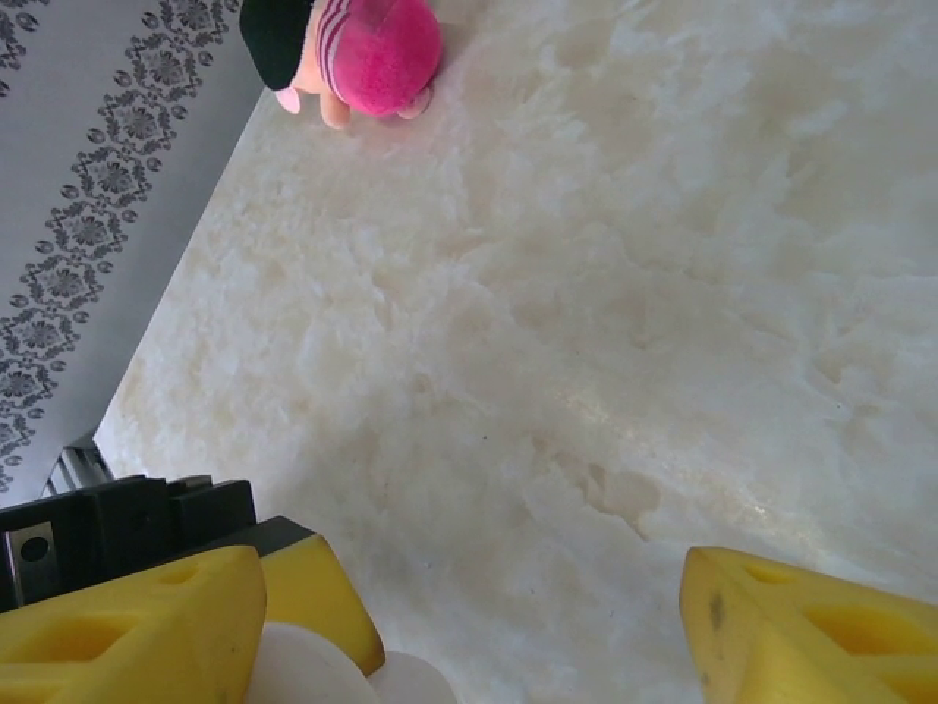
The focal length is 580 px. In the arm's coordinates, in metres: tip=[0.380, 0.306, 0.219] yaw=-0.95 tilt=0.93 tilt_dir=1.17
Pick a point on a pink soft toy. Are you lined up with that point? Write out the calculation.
Pink soft toy: at (367, 55)
Spot straight below the gripper: (743, 542)
Gap right in the picture ≈ -0.186 m
Gap up in the picture ≈ 0.321 m
Picture right, in the arm's axes = (cos(yaw), sin(yaw)) = (cos(-0.95), sin(-0.95)) = (0.582, -0.813)
Picture up, in the arm's axes = (-sin(yaw), cos(yaw)) = (0.813, 0.582)
Move = gap right · picture right + gap up · picture up = -0.186 · (0.582, -0.813) + 0.321 · (0.813, 0.582) = (0.153, 0.338) m
New position = tip + move = (0.380, 0.306) + (0.153, 0.338) = (0.533, 0.644) m
Distance to move = √(0.153² + 0.338²) = 0.371 m
Lined up (within 0.02 m)? 0.371 ≥ 0.02, so no
